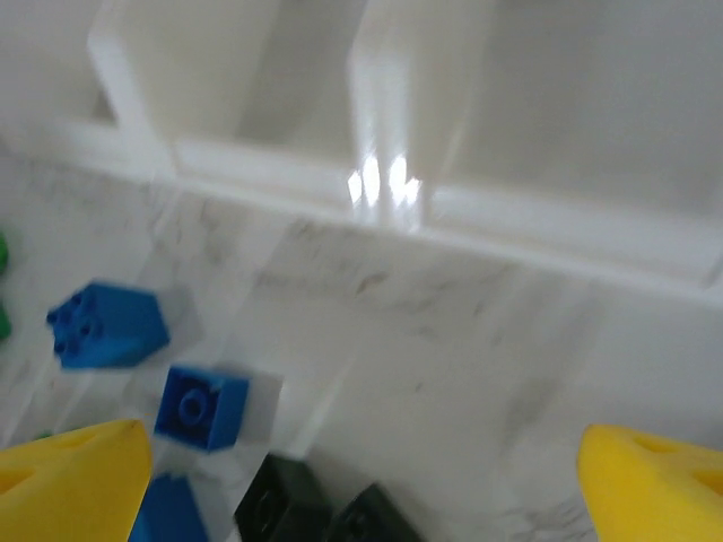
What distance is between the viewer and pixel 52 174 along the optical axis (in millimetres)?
292

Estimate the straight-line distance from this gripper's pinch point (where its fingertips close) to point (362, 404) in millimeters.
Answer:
102

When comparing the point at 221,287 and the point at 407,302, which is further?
the point at 221,287

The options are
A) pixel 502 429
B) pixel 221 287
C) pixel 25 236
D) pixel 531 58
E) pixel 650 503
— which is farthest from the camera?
pixel 25 236

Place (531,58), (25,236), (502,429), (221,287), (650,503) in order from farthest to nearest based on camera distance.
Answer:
(25,236) > (221,287) > (531,58) > (502,429) > (650,503)

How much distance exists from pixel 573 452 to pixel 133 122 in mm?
228

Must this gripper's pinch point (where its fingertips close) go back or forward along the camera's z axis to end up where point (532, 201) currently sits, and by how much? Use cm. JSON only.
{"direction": "forward", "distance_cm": 4.6}

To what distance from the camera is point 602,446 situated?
0.085 m

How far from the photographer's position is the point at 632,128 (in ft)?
0.573

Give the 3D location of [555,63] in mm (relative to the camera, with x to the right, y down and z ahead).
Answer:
(84, -91, 190)

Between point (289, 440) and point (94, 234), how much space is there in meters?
0.177

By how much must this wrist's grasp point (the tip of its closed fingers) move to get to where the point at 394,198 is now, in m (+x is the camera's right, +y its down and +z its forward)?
(0.012, -0.064, 0.068)

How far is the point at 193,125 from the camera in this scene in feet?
0.705

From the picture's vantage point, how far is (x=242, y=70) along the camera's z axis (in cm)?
24.0

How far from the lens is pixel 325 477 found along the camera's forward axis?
0.192 meters

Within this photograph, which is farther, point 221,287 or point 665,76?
point 221,287

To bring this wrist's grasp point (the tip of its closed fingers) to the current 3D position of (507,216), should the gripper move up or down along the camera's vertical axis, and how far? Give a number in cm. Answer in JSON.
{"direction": "up", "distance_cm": 5.5}

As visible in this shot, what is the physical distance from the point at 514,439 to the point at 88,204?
0.898 feet

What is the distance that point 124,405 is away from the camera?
0.236 m

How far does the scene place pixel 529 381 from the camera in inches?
6.80

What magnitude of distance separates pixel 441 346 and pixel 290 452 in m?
0.083

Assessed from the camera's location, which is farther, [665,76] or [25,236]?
[25,236]

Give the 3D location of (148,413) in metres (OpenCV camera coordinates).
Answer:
(-0.111, 0.072, 0.230)

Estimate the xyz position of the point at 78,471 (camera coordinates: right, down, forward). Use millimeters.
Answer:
(-46, 32, 72)

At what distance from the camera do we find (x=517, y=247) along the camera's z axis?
153mm

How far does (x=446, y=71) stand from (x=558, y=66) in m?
0.062
